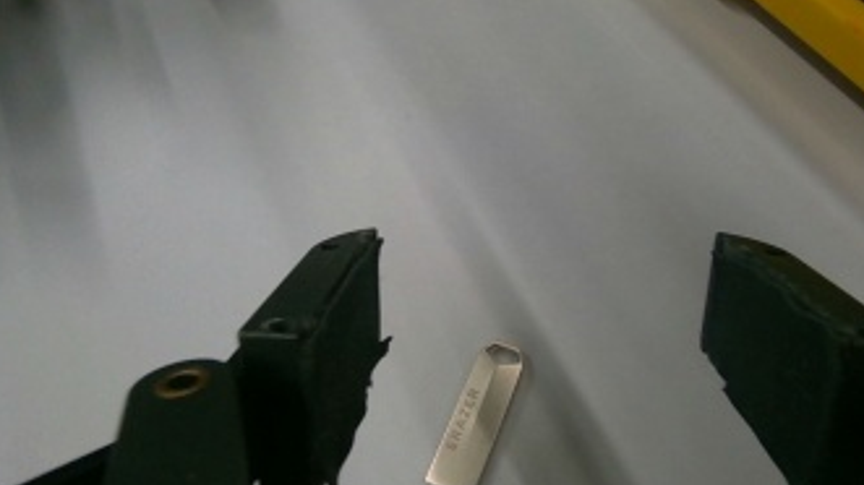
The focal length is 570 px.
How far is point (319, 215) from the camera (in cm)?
17.7
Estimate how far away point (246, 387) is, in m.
0.067
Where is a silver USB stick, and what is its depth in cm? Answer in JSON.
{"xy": [476, 421], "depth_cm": 14.2}
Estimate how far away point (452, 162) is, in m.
0.183
